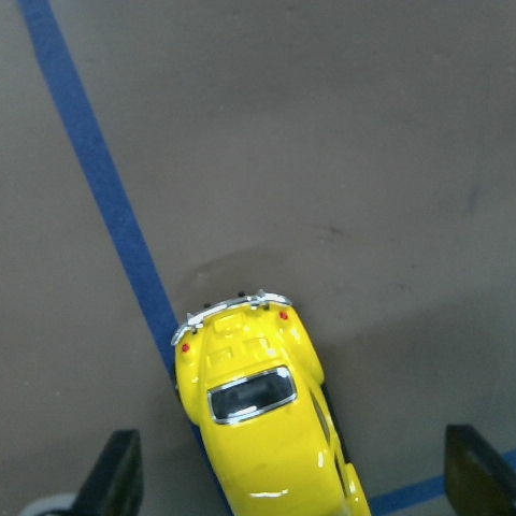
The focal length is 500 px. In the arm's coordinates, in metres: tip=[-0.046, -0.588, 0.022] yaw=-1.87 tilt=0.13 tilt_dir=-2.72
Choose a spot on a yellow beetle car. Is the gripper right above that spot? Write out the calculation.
Yellow beetle car: at (261, 431)
Where the gripper would land: (289, 438)
Offset right in the image: about -0.010 m
Offset up in the image: about 0.012 m
Image right, in the arm's axes = (cos(yaw), sin(yaw)) = (cos(-1.87), sin(-1.87)) = (-0.295, -0.956)
Image up, in the arm's axes = (-sin(yaw), cos(yaw)) = (0.956, -0.295)
Move = offset right * image right + offset up * image up = -0.010 * (-0.295, -0.956) + 0.012 * (0.956, -0.295) = (0.014, 0.006) m
New position = tip + move = (-0.046, -0.588) + (0.014, 0.006) = (-0.032, -0.582) m
Length of the move = sqrt(0.014^2 + 0.006^2) = 0.015 m
Lined up (within 0.02 m)? 0.015 < 0.02, so yes
